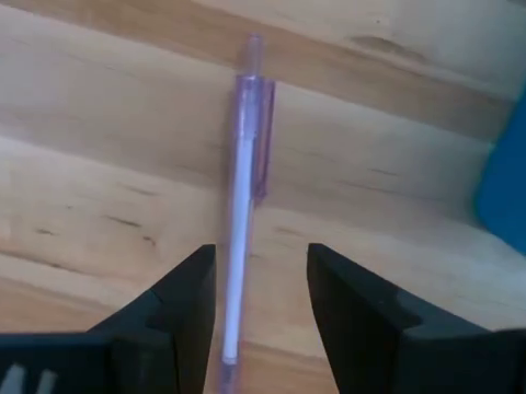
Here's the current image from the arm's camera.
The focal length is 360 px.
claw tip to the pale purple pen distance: 0.060 meters
